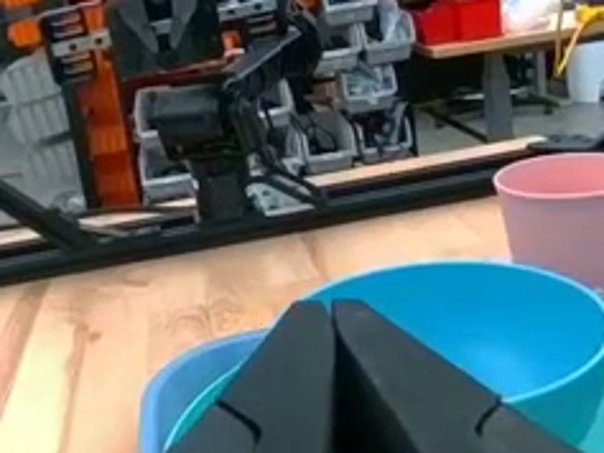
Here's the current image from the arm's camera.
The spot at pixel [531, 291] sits 40 cm from the camera.
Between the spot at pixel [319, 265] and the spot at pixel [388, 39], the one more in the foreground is the spot at pixel [319, 265].
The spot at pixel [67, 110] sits 247 cm from the camera.
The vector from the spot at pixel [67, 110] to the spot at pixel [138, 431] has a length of 215 cm.
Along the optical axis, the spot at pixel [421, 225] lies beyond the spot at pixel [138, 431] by 26 cm.
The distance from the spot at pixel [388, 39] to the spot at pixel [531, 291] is 182 cm.
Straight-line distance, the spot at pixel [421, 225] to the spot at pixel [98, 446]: 37 cm.
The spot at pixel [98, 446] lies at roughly 46 cm from the camera.
